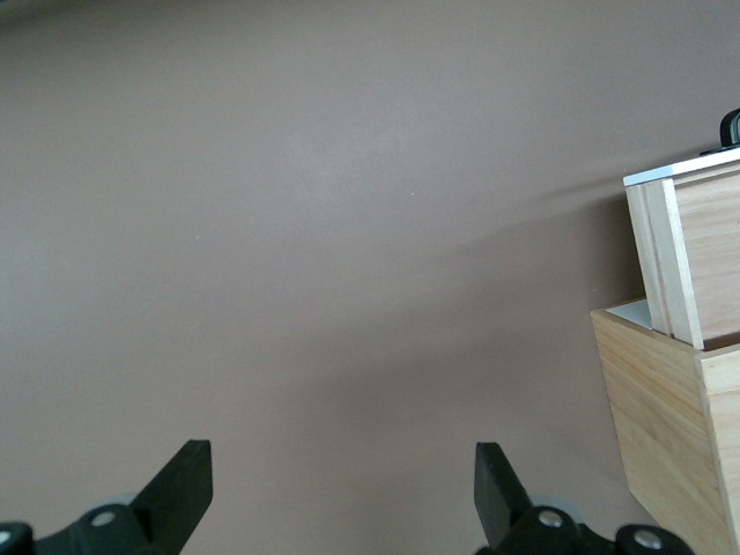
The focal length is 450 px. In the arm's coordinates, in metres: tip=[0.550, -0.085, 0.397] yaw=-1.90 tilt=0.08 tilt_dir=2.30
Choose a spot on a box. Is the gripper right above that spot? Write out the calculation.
Box: pixel (685, 202)
Spot straight below the gripper: (378, 280)
Gap right in the picture ≈ 0.286 m
Gap up in the picture ≈ 0.090 m
Picture right, in the arm's axes = (cos(yaw), sin(yaw)) = (cos(-1.90), sin(-1.90)) = (-0.323, -0.946)
Picture up, in the arm's axes = (-sin(yaw), cos(yaw)) = (0.946, -0.323)
Move = gap right * picture right + gap up * picture up = 0.286 * (-0.323, -0.946) + 0.090 * (0.946, -0.323) = (-0.007, -0.300) m
Goal = tip + move = (0.550, -0.085) + (-0.007, -0.300) = (0.543, -0.385) m
Length of the move = sqrt((-0.007)^2 + (-0.300)^2) = 0.300 m
Lined up (within 0.02 m)? 0.300 >= 0.02, so no
